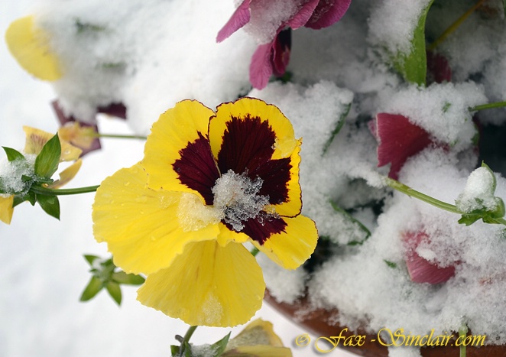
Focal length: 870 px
1. the depth at the pansy petal with ruffled edge at (x=208, y=285)? (Unit: cm) Return JSON.
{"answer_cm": 23.2}
2. From this vantage point, how far off is the small yellow flower at (x=207, y=209)? (Unit: cm) Return JSON.
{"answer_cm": 22.8}
3. what is distance of point (x=165, y=281) to the camera
(Unit: cm) Return JSON.
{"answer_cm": 22.8}
4. Distance of point (x=482, y=31) from the lens? (Unit: cm) Return JSON.
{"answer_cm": 29.4}
5. does the camera sit more than 70 centimeters from point (x=197, y=46)
Return JSON.
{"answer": false}
6. what's the real distance point (x=197, y=46) to the small yellow flower at (x=207, y=209)
(Unit: cm) Return JSON.
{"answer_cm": 11.7}
7. What's the spatial distance between the pansy petal with ruffled edge at (x=208, y=285) and point (x=165, y=281)? (Unit: cm) Return JSON.
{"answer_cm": 1.2}
8. How much is the distance from point (x=482, y=31) to point (x=490, y=77)? (Unit: cm) Return JSON.
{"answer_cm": 1.6}
